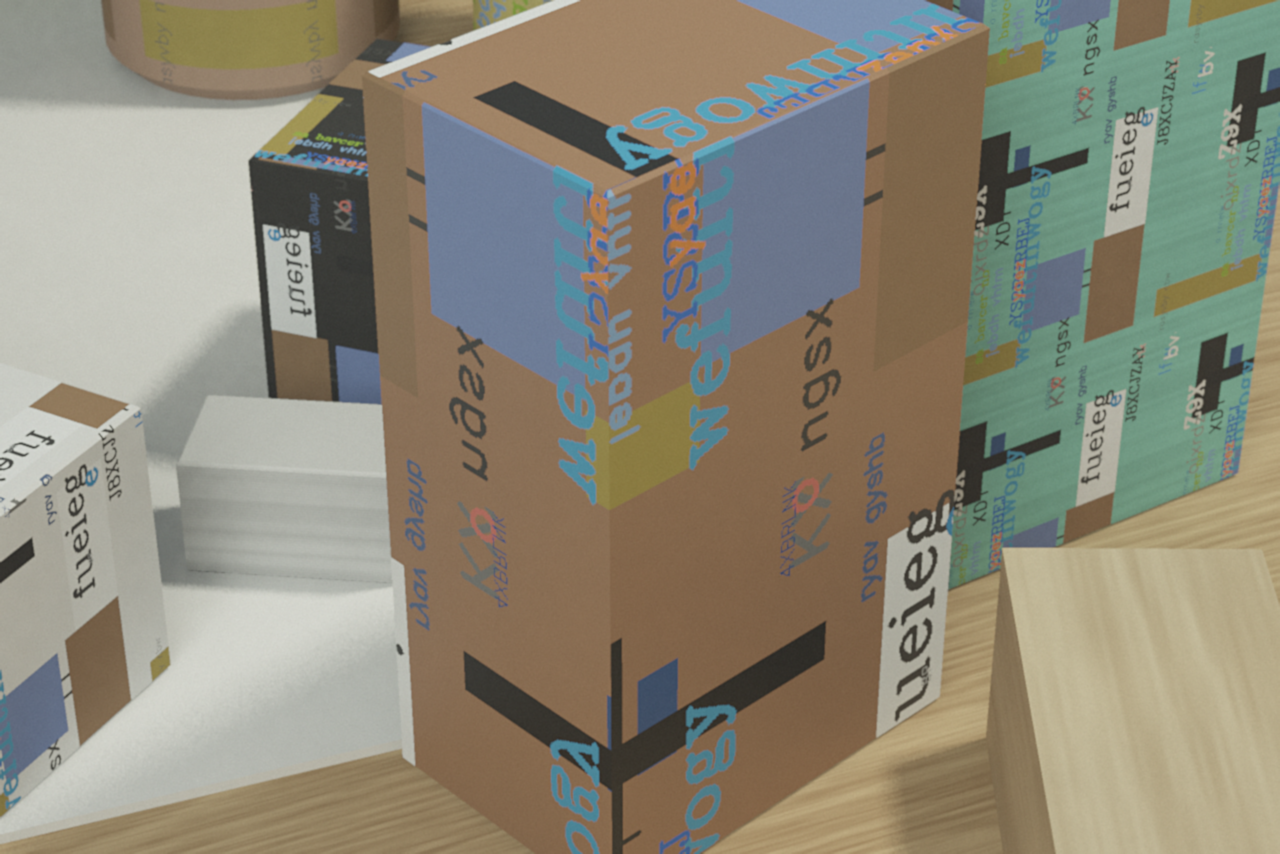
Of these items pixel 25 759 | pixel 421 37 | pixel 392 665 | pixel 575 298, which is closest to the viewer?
pixel 575 298

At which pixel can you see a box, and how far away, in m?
(670,399), 0.461 m

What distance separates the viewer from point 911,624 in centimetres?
54.4

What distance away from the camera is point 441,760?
0.54 meters

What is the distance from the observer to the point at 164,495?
0.62 metres

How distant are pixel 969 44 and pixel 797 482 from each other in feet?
0.28

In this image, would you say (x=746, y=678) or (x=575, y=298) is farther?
(x=746, y=678)

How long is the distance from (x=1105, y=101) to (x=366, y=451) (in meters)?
0.17

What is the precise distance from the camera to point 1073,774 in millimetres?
471

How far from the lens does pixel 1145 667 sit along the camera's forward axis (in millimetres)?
497

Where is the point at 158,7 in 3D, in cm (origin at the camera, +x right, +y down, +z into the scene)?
(-13.6, -11.9, 77.7)

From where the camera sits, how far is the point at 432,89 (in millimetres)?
460

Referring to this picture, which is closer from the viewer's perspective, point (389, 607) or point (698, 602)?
point (698, 602)

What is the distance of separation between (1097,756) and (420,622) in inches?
5.16

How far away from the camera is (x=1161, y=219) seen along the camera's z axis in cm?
57.6

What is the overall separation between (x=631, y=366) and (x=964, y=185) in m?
0.08

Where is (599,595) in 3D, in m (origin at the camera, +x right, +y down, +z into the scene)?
(-0.007, 0.029, 0.473)

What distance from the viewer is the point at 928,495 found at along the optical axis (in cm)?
52.9
